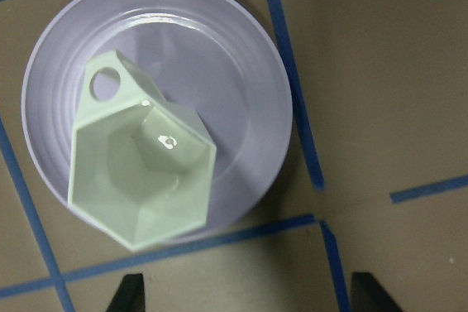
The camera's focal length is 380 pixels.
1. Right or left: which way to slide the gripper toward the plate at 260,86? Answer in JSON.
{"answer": "right"}
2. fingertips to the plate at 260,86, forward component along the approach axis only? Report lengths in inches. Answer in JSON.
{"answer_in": 5.8}
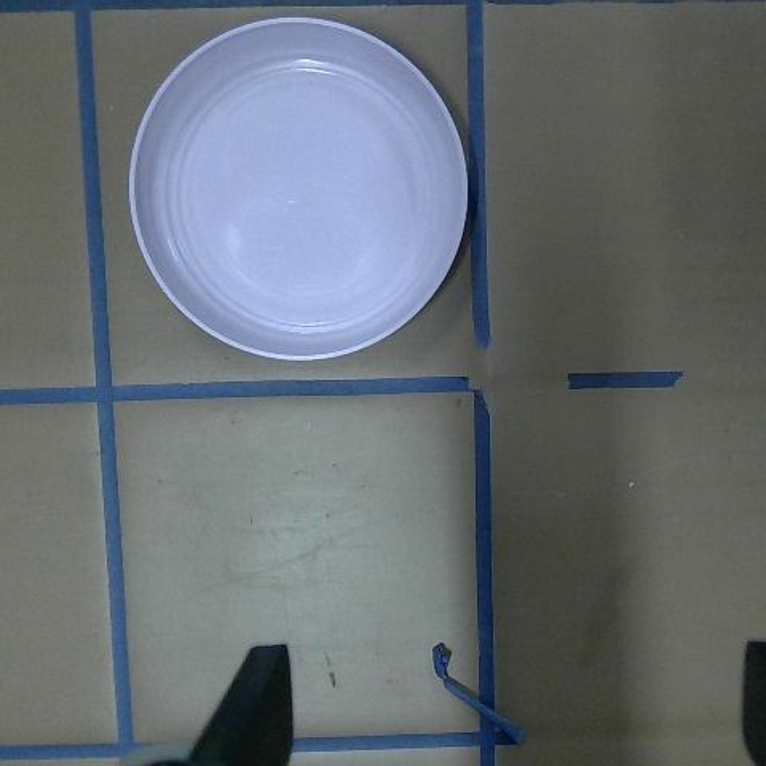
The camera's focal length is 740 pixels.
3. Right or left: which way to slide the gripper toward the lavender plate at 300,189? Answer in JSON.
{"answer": "left"}
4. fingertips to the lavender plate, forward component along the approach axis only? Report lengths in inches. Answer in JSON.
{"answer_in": 12.5}
